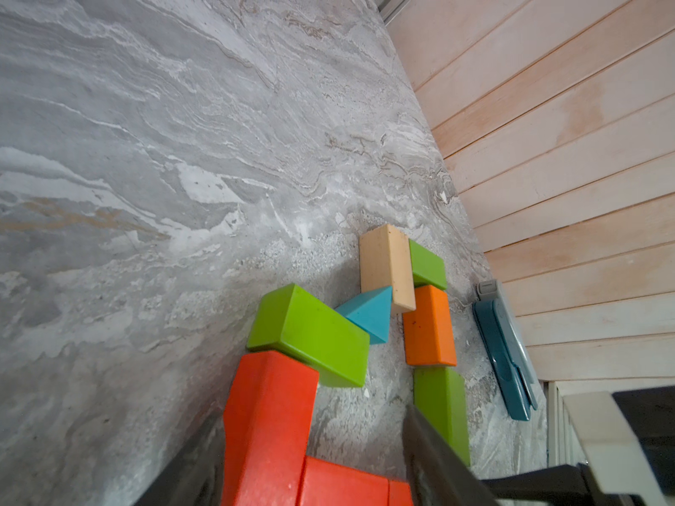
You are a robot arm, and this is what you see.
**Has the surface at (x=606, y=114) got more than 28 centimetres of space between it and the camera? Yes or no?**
Yes.

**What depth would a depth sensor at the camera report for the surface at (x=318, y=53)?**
The depth of the surface at (x=318, y=53) is 27.2 centimetres.

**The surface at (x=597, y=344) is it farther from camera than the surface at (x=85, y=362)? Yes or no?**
Yes.

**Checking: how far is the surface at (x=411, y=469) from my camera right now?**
In this image, the depth of the surface at (x=411, y=469) is roughly 8.6 centimetres.

